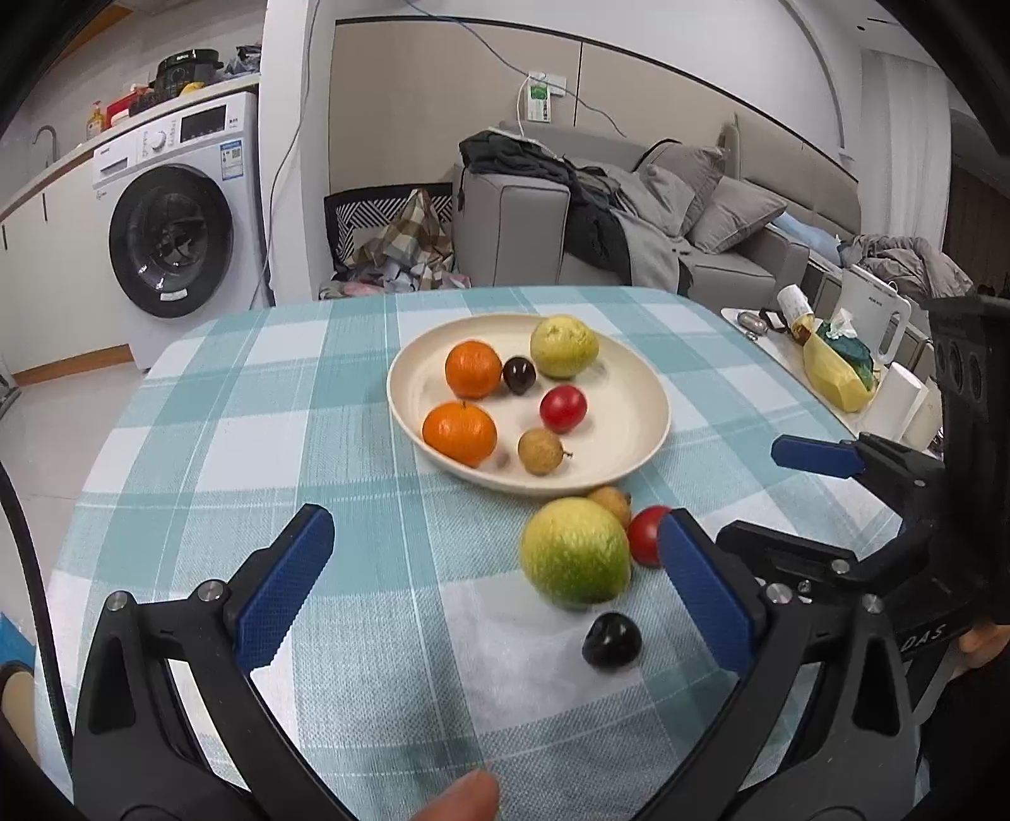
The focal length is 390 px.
Input: Would the yellow-green citrus @ (x=563, y=346) have a bigger row number than the dark fruit @ (x=610, y=640) in an image array where row 0 is the top?
1. yes
2. no
Output: 2.
Input: At a constant speed, which of the yellow-green citrus @ (x=563, y=346) or the large green-yellow citrus @ (x=574, y=553) would the camera reach later if heading straight for it?
1. the large green-yellow citrus
2. the yellow-green citrus
Output: 2.
Input: If you ran a tape measure from the lens to each object, which of the small brown fruit @ (x=540, y=450) or the dark fruit @ (x=610, y=640) would give the smaller reading?
1. the small brown fruit
2. the dark fruit
Output: 2.
